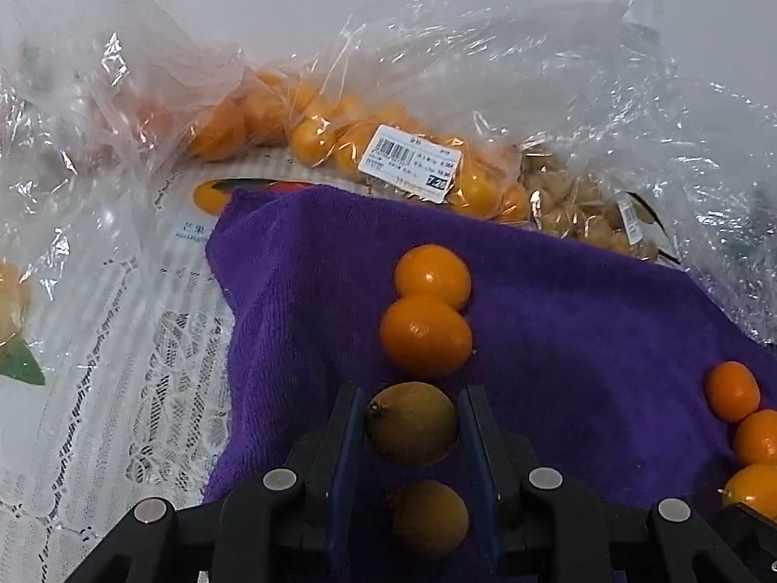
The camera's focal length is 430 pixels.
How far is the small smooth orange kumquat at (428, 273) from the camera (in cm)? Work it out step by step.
Real span ≈ 3.4 cm
Opposite edges: (396, 265), (471, 284)
Apparent span = √((471 - 396)² + (284 - 265)²) = 77 px
Distance = focal length × real span / apparent span = 430 × 3.4 / 77 = 19.0 cm
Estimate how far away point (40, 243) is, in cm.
14.7
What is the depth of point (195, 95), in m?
0.202
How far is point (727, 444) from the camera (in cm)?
19.8
